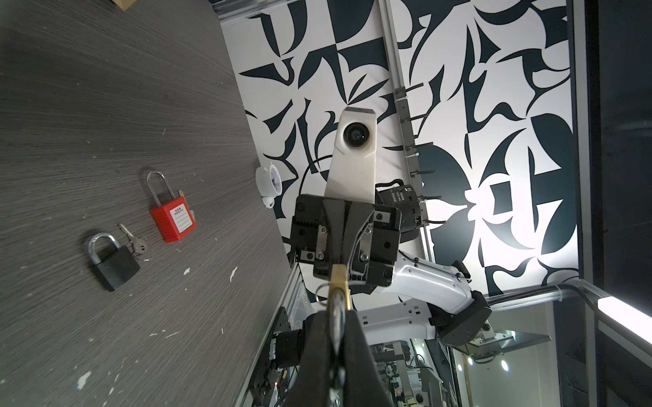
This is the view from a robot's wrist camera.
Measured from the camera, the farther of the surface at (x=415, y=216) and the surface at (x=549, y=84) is the surface at (x=549, y=84).
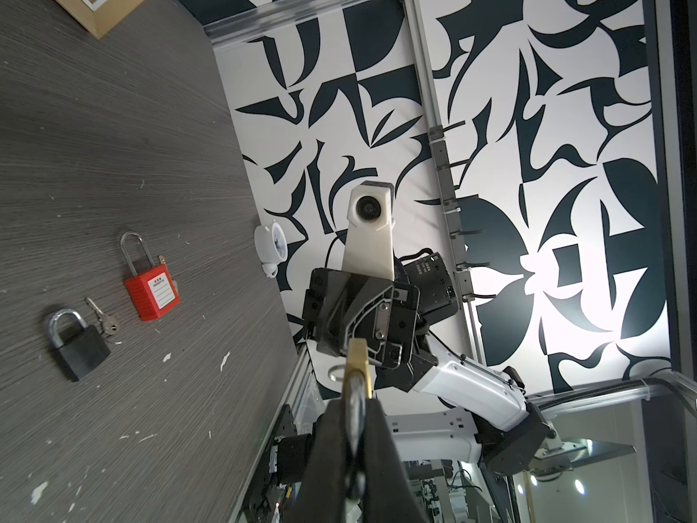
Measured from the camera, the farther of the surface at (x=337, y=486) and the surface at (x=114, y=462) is the surface at (x=114, y=462).
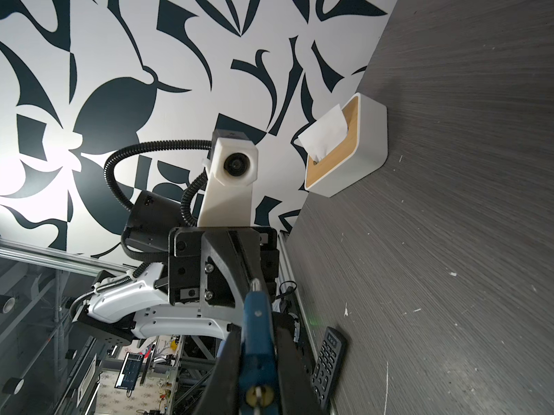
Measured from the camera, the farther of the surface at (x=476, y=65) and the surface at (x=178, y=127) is the surface at (x=178, y=127).
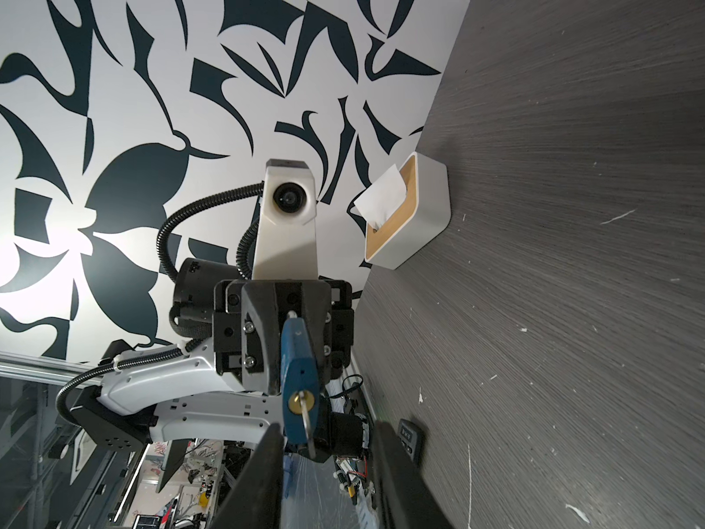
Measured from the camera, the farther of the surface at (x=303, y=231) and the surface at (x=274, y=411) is the surface at (x=274, y=411).
